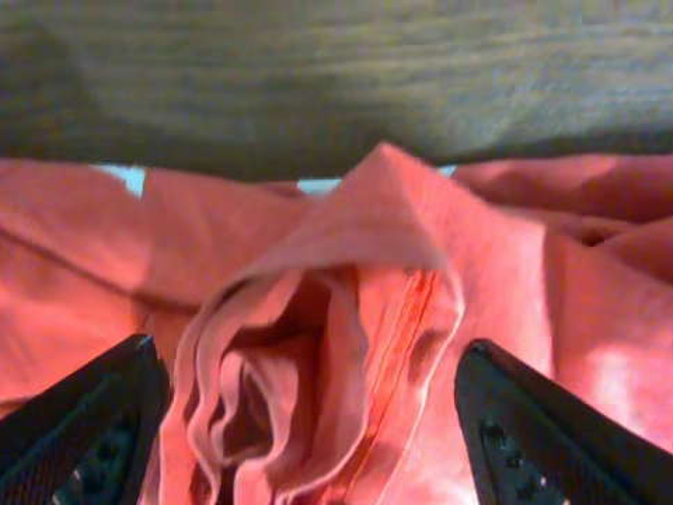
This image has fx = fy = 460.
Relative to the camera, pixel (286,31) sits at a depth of 0.138 m.
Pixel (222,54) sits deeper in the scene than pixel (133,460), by 0.067 m.
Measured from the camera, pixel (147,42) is 0.141 m away.
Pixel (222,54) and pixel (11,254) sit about 0.088 m from each other.
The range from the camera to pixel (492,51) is 0.136 m.
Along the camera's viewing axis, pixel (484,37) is 0.135 m out.
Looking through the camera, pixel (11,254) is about 0.128 m away.
